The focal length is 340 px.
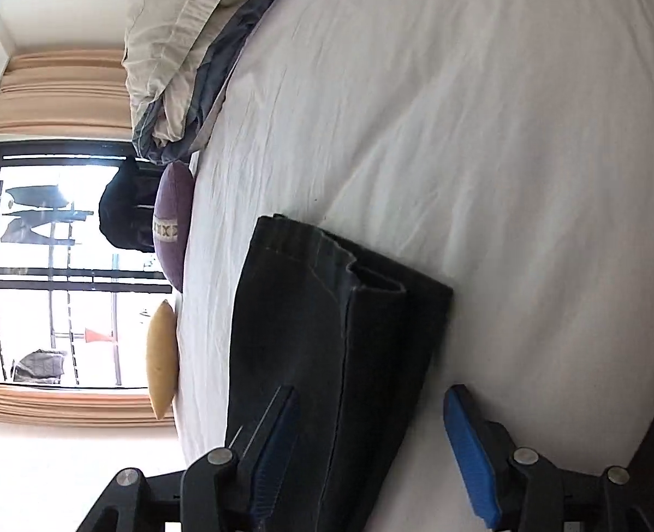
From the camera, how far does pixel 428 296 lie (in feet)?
0.388

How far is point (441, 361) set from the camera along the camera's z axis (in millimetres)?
115

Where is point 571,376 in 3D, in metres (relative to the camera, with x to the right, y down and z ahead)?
(0.068, 0.029, 0.071)

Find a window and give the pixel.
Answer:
(59, 259)

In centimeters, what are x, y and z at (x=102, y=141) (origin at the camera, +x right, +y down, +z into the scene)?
(-199.1, -113.7, 230.4)

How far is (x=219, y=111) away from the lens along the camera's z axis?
3.171 feet

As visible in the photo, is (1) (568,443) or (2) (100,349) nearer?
(1) (568,443)

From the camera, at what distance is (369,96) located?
0.179 m

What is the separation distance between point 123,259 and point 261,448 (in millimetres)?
3365

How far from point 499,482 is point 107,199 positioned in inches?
103.74

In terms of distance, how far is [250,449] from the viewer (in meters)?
0.079

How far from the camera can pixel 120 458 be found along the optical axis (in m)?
1.690

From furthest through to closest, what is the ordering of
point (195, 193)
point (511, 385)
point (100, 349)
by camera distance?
point (100, 349) > point (195, 193) > point (511, 385)

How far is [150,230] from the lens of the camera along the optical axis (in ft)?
7.267

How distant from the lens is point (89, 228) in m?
2.641

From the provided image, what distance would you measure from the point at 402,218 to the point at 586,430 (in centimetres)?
11.2

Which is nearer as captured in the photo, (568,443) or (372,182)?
(568,443)

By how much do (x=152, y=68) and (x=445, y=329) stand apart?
1128mm
